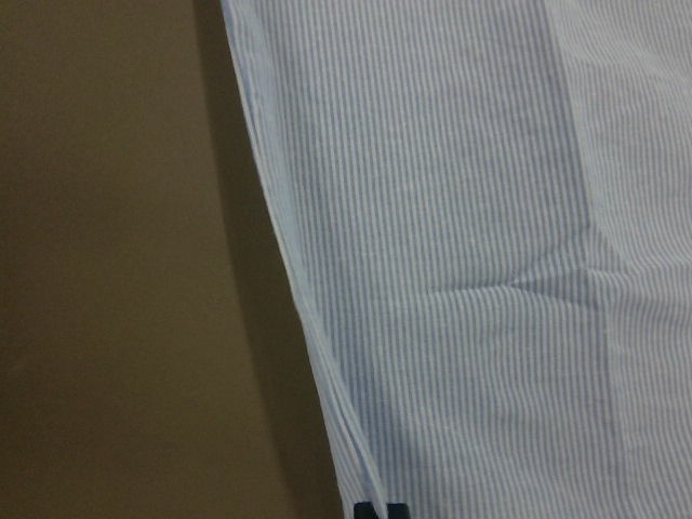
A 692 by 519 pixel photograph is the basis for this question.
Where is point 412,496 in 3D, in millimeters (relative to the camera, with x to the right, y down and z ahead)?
(23, 81, 173)

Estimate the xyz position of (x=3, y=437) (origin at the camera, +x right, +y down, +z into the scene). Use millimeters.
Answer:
(-108, 55, 158)

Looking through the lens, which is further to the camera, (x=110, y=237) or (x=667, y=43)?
(x=667, y=43)

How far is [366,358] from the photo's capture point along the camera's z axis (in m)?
0.18

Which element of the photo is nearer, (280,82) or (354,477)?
(354,477)

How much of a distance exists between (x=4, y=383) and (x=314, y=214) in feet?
0.38

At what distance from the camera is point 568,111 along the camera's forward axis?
196 mm

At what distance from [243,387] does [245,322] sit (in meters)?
0.02

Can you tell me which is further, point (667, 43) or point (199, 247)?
point (667, 43)

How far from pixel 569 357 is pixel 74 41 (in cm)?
21.5

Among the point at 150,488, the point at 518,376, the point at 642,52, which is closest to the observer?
the point at 150,488

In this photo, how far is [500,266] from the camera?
18.8cm

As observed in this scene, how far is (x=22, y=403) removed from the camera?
160 millimetres

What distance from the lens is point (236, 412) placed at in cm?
16.9

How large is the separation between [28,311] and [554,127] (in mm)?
200

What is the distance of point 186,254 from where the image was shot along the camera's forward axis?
0.17 m

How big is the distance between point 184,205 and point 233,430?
79 mm

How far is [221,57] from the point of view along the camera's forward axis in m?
0.19

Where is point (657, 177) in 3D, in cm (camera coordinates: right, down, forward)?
(12.6, -3.4, 20.2)

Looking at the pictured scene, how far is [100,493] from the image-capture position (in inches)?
6.29

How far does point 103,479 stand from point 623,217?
0.688ft

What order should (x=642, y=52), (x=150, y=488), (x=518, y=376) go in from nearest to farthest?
(x=150, y=488) → (x=518, y=376) → (x=642, y=52)

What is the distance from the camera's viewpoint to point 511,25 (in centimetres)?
20.2
